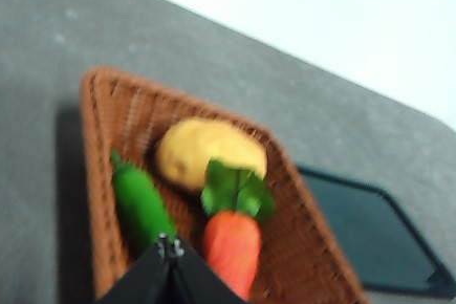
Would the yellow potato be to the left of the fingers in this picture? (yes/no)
No.

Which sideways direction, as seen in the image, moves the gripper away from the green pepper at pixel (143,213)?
right

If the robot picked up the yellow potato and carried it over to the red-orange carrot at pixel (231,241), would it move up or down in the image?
down

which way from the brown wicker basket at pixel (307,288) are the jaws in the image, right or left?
left

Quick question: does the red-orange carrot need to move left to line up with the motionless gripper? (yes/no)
Yes.

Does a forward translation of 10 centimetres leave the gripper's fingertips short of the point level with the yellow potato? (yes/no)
Yes.

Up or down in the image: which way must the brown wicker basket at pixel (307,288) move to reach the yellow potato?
up

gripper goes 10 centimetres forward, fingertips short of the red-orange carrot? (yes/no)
Yes.

